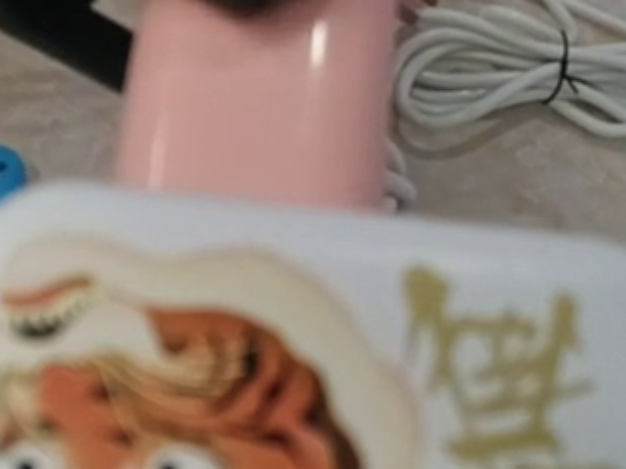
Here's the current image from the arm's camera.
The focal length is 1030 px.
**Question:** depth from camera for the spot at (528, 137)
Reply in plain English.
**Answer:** 19.3 inches or so.

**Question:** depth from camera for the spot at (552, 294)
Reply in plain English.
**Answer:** 2.7 inches or so.

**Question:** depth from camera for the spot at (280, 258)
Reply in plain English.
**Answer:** 2.7 inches or so.

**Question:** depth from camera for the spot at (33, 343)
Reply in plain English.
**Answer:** 2.6 inches or so.

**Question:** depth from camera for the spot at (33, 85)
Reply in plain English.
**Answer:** 18.1 inches or so.

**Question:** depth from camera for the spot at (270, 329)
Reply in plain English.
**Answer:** 2.6 inches or so.

